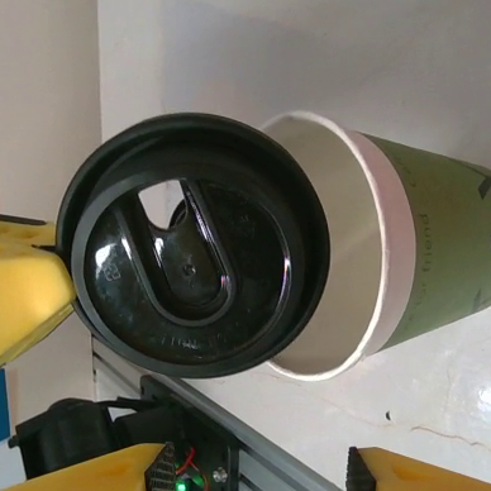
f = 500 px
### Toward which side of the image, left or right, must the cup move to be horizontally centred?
left

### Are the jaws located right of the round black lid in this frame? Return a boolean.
true

